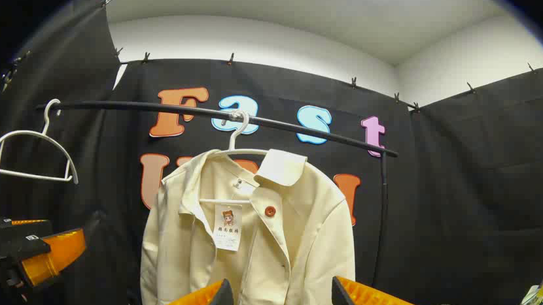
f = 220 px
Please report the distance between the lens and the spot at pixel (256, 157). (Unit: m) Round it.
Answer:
Close to 1.08 m.
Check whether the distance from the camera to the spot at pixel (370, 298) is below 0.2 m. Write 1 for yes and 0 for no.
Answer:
1
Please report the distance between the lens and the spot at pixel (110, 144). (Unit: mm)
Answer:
Roughly 864 mm from the viewpoint.
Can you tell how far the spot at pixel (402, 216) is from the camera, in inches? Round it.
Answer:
It's 44 in away.
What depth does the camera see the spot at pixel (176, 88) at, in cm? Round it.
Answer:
109 cm from the camera.
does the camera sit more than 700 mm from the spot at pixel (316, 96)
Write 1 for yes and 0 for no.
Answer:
1
